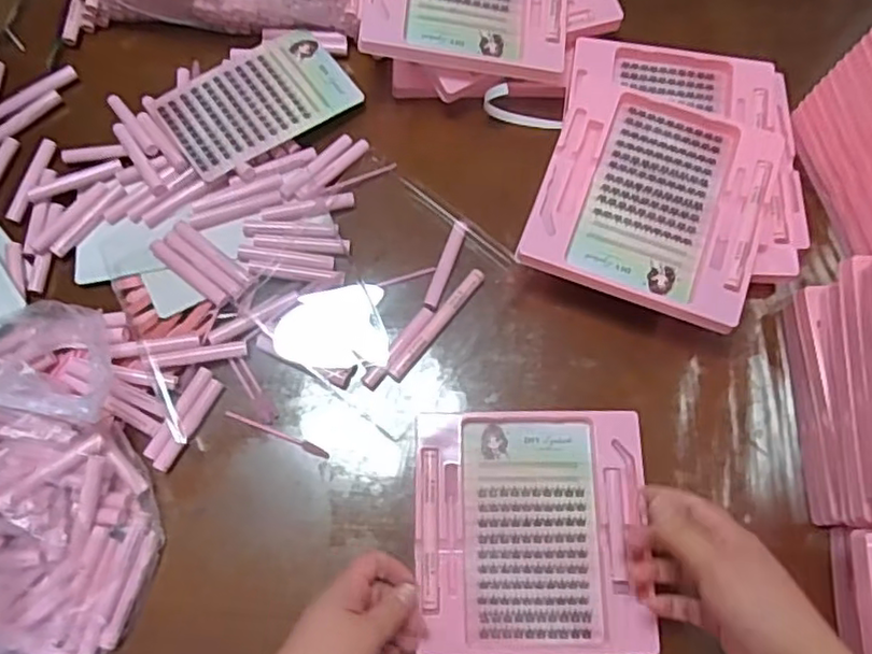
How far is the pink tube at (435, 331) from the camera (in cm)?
62.6
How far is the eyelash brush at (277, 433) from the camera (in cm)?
59.5
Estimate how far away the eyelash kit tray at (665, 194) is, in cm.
61.3
